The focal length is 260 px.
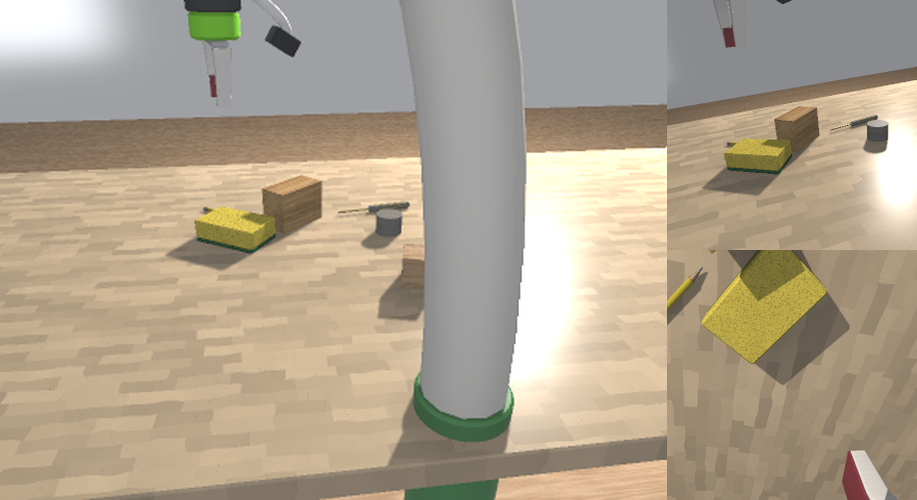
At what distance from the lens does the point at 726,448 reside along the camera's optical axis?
0.380 m

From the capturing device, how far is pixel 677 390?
31.9 cm

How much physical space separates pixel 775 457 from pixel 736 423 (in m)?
0.088

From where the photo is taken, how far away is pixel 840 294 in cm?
27.7

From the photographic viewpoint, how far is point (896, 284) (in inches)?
10.93

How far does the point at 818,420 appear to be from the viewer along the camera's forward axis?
36.6cm

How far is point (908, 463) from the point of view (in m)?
0.430

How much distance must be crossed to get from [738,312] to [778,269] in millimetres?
52

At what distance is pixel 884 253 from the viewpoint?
26.1cm

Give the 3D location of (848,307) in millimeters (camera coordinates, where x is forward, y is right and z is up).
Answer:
(285, 59, 71)

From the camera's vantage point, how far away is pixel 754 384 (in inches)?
12.80

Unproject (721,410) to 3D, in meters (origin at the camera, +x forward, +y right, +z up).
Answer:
(0.342, -0.093, -0.047)

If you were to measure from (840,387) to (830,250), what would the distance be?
0.160 metres

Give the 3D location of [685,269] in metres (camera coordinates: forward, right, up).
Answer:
(0.247, -0.103, 0.102)

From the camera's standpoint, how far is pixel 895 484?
0.456 metres
